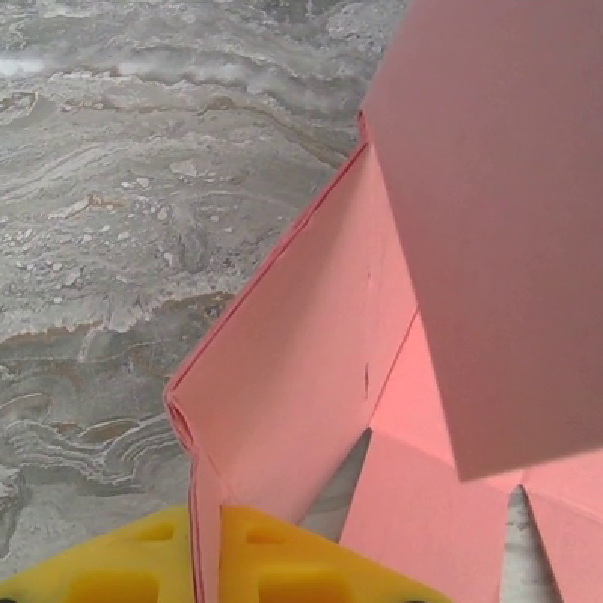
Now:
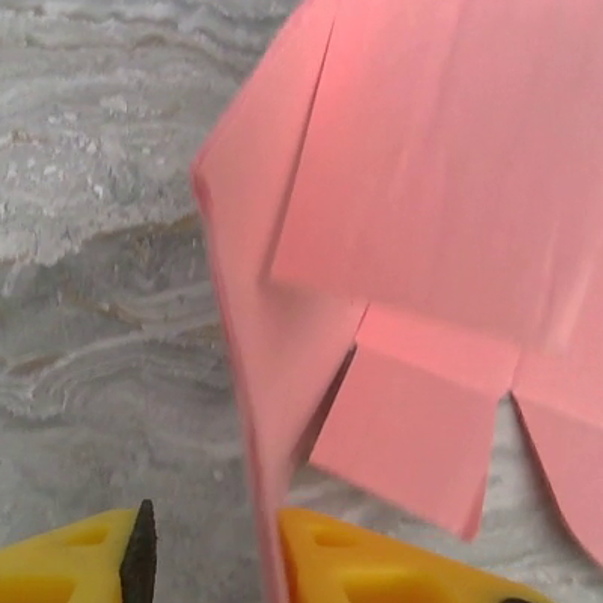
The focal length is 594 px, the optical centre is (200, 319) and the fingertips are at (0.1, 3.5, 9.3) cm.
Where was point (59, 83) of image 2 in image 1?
[133, 147]
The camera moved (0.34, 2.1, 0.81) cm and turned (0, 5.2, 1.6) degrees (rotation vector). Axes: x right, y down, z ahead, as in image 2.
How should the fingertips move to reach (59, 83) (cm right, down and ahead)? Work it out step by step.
Match in image 1: (133, 147)
Lens distortion: small
Corrected for the turn = (133, 147) rotated by (0, -5.2, -1.6) degrees = (73, 147)
Disparity in y = 147 − 83 = 64 px
Pixels from centre = 147 − 319 = -172 px
Depth = (focal length × move down − pixels from centre × move ahead) ÷ disparity = (594 × 2.1 − (-172) × 0.81) ÷ 64 = (1247.4 − (-139.32)) ÷ 64 = 1386.72 ÷ 64 = 21.7 cm
Right of the camera = (x − centre x) × depth ÷ focal length = (59 − 200) × 21.7 ÷ 594 = -5.2 cm
Down from the camera = (y − centre y) × depth ÷ focal length = (83 − 319) × 21.7 ÷ 594 = -8.6 cm
From the fingertips = (right, down, depth) − fingertips = (-5.2, -8.6, 21.7) − (0.1, 3.5, 9.3) = (-5.3, -12.1, 12.4) cm
If I closed now, would that point be between the fingertips? no
